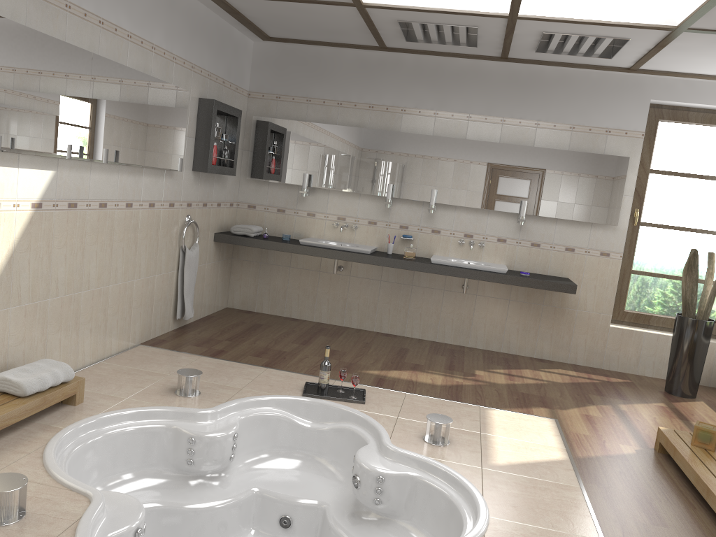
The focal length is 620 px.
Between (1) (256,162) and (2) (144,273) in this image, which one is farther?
(1) (256,162)

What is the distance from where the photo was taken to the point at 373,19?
15.2 ft

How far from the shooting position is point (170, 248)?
4865 mm

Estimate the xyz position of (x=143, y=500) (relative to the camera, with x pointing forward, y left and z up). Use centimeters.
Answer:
(322, 111, -120)

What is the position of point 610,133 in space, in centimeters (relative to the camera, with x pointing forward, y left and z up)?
(543, -221, 118)

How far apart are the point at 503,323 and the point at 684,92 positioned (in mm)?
2519

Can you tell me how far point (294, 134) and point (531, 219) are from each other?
7.66 ft

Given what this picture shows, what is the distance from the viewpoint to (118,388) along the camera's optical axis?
366 cm

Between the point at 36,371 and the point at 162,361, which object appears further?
the point at 162,361

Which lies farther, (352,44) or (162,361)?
(352,44)

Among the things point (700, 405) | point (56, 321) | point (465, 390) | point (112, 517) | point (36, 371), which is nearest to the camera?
point (112, 517)

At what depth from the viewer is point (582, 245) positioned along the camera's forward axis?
5570mm

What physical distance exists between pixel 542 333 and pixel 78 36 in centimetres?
439

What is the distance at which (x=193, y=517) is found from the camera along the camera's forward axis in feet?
10.6

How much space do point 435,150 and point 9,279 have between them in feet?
12.1

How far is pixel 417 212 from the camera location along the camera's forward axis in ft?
19.0

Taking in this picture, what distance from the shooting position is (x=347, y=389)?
4.13 m

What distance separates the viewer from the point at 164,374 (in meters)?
4.01

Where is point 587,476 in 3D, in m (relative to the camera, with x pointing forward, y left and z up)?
(3.26, -1.21, -1.09)

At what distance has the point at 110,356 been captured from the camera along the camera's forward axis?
4233mm

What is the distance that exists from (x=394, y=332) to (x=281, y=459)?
240 centimetres

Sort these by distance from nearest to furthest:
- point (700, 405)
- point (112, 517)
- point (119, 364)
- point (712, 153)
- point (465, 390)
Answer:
point (112, 517) → point (119, 364) → point (465, 390) → point (700, 405) → point (712, 153)

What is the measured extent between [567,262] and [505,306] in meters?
0.68
